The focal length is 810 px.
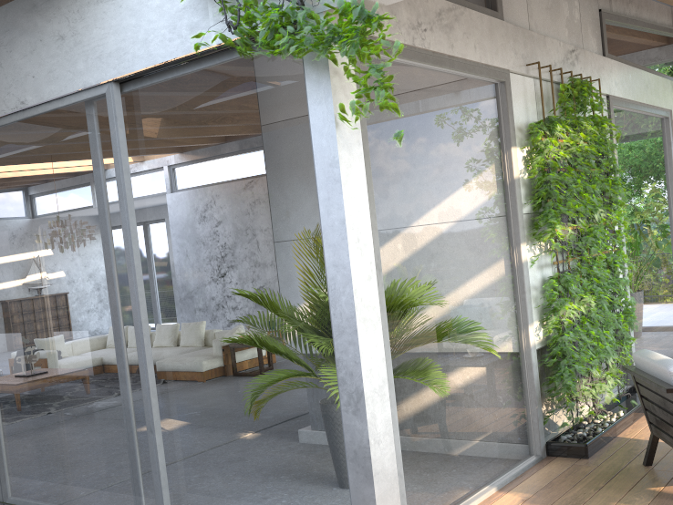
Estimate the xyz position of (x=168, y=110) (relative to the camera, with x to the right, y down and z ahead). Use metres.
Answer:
(-0.96, -0.81, 4.70)

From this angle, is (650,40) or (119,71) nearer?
(119,71)

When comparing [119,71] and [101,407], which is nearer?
[119,71]

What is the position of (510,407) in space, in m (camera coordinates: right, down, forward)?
(1.13, 1.01, 5.20)

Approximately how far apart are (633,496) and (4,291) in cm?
436

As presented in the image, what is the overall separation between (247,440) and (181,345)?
0.71 meters

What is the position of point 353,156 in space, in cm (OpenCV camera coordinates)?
(8, -47, 395)

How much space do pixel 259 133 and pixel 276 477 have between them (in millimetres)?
1860

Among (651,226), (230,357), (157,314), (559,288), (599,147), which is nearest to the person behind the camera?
(230,357)

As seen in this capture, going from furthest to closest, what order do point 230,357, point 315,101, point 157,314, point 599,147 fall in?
point 599,147
point 157,314
point 230,357
point 315,101

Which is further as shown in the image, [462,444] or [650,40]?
[650,40]

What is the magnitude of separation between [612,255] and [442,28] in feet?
8.62

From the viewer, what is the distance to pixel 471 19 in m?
5.05

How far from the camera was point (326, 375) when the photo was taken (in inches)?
163

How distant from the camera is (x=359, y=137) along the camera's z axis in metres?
4.01

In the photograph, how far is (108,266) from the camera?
501 cm

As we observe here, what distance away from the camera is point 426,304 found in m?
4.49

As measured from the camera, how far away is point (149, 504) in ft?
16.3

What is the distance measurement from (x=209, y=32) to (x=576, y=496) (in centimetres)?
332

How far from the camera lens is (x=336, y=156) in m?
3.87

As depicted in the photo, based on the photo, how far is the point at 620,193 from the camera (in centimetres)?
641

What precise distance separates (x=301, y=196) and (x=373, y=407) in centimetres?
113

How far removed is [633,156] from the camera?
7.59 metres
